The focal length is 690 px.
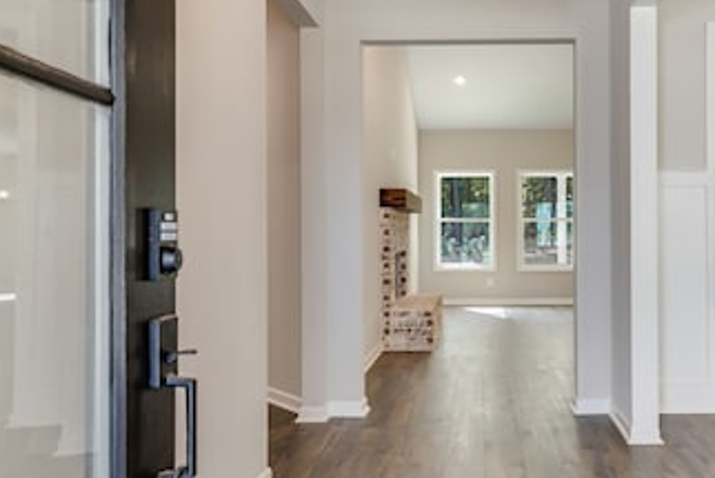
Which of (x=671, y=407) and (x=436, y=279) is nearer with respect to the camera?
(x=671, y=407)

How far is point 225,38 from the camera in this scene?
8.59ft

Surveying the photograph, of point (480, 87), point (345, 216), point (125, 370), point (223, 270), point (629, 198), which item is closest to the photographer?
point (125, 370)

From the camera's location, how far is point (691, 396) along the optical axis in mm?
3942

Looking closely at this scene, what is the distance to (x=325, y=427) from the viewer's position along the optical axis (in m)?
4.01

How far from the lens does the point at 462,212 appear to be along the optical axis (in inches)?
413

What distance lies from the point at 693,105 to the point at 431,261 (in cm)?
663

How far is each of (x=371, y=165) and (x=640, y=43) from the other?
296 centimetres

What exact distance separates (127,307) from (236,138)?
188 cm

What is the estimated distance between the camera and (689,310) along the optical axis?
3945 mm

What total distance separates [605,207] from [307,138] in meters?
1.82

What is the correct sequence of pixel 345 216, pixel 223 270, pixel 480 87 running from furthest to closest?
pixel 480 87, pixel 345 216, pixel 223 270

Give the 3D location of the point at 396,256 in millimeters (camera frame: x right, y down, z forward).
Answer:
(426, 180, 7155)

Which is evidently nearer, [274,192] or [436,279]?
[274,192]

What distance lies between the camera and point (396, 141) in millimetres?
7609

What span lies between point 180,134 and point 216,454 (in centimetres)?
110

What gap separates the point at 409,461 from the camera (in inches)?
132

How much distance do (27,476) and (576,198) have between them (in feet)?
12.1

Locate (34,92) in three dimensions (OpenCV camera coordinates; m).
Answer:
(-0.35, -0.16, 0.82)

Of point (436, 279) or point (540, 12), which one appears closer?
point (540, 12)

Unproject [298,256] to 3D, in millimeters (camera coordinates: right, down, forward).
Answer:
(-335, 106, 4341)

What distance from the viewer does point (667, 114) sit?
398 cm

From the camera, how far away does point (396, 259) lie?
7.17 m
